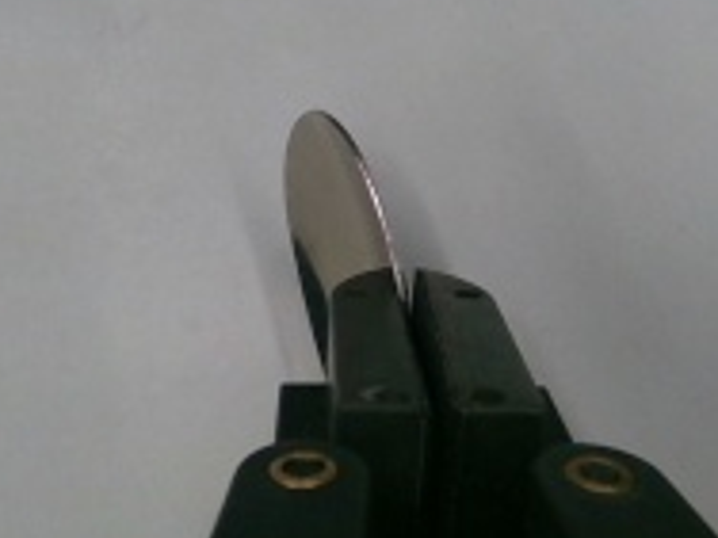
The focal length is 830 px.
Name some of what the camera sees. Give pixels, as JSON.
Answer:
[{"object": "metal spoon", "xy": [341, 196]}]

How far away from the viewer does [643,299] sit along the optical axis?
0.129 meters

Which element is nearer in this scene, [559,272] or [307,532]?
[307,532]

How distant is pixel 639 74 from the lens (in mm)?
145

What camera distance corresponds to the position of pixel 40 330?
12.5 centimetres

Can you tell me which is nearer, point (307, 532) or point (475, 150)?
point (307, 532)

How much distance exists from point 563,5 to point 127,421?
4.05 inches

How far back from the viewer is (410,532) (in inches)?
2.93

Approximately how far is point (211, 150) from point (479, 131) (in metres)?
0.045

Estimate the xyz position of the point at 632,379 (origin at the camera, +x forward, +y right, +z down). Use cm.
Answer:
(12.4, 4.0, 1.6)

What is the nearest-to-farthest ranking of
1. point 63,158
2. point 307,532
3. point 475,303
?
point 307,532 < point 475,303 < point 63,158

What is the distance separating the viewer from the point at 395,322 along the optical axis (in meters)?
0.087

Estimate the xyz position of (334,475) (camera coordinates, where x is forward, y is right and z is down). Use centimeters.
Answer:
(6.6, -0.2, 1.6)

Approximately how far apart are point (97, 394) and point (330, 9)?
78mm

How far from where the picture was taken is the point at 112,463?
11.7 cm

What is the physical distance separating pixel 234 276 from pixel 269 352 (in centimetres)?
1.4

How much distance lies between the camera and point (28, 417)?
0.120 metres

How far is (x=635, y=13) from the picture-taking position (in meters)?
0.150
